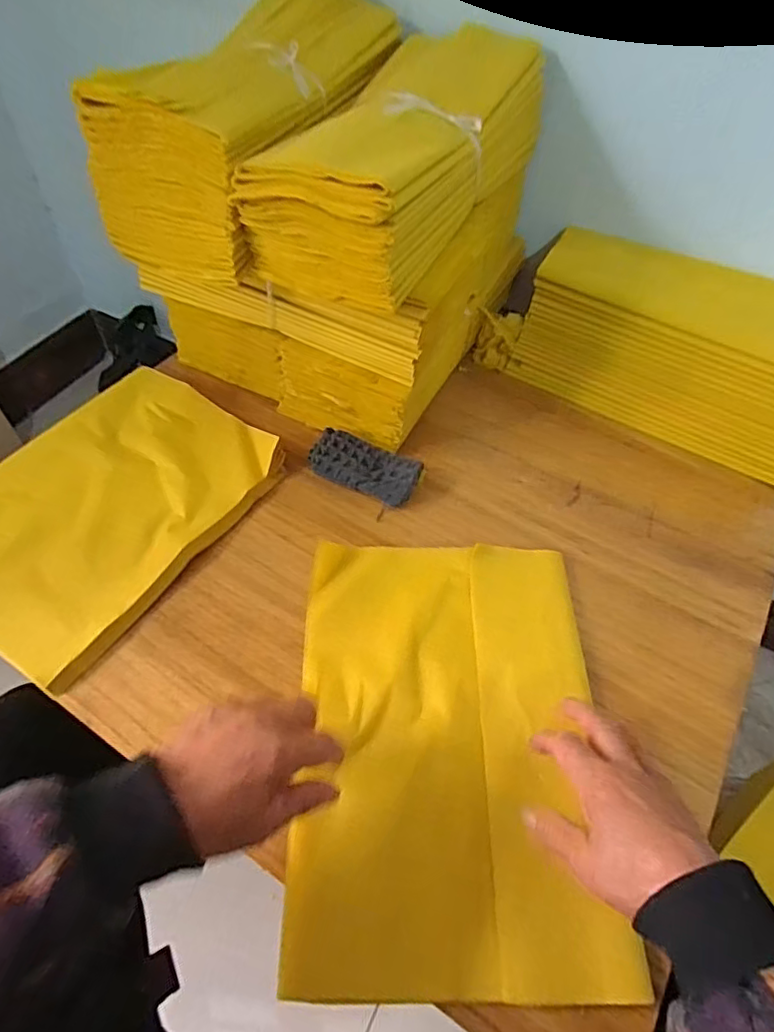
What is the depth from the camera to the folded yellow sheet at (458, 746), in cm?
44.0
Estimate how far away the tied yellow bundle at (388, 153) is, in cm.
52.9
